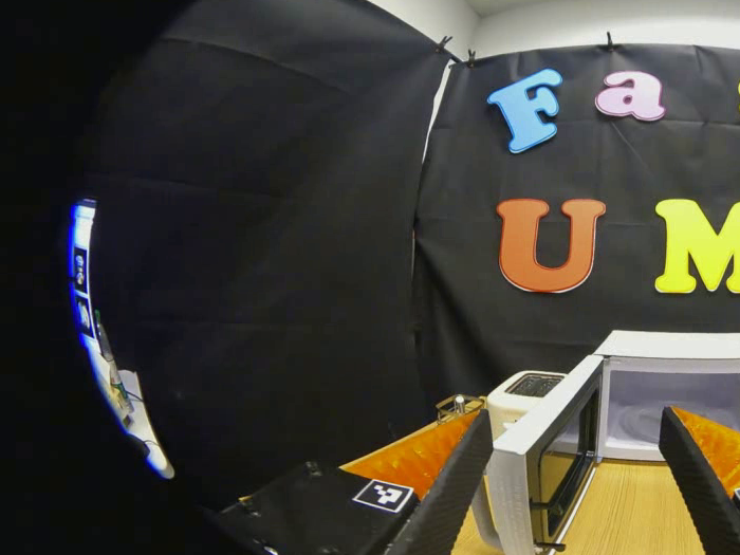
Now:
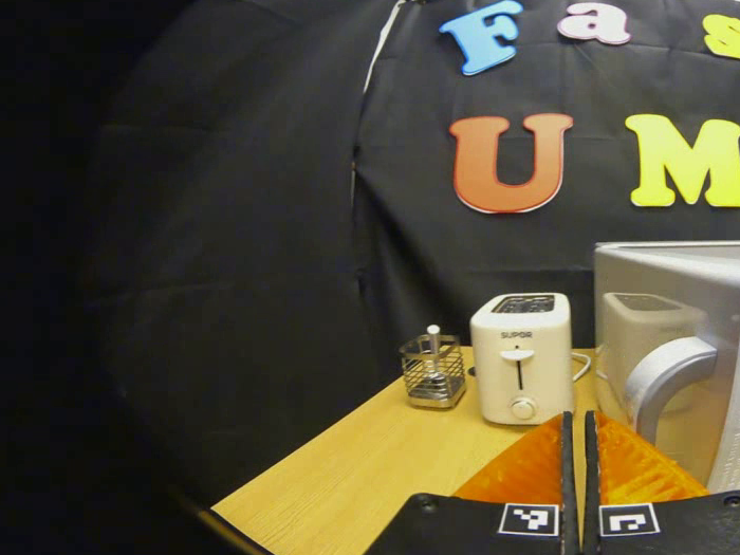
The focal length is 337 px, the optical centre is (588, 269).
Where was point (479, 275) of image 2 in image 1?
[516, 343]
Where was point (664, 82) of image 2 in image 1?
[696, 162]
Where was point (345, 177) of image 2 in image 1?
[405, 245]
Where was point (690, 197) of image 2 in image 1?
[711, 284]
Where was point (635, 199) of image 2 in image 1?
[659, 285]
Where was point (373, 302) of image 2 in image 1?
[425, 354]
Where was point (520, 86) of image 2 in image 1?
[560, 167]
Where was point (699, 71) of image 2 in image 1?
[732, 146]
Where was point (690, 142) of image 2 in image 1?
[717, 227]
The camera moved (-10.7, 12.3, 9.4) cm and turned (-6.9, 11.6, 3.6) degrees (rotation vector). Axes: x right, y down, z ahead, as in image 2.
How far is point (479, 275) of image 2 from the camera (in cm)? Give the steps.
Same point in image 1: (516, 343)
Lens distortion: too large to triangulate
Depth ≈ 76.5 cm
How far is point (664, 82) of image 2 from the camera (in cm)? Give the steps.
Same point in image 1: (696, 162)
Lens distortion: too large to triangulate
Depth ≈ 79.7 cm
